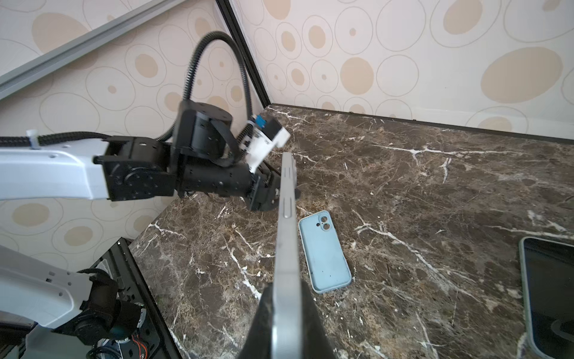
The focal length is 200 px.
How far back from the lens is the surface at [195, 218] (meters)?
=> 0.596 meters
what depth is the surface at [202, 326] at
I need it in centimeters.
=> 39.9 centimeters
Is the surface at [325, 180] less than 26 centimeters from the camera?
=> no
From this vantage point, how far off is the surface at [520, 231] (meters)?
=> 0.321 meters
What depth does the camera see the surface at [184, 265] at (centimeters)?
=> 50.6 centimeters
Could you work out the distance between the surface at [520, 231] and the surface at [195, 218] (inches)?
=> 27.7 inches
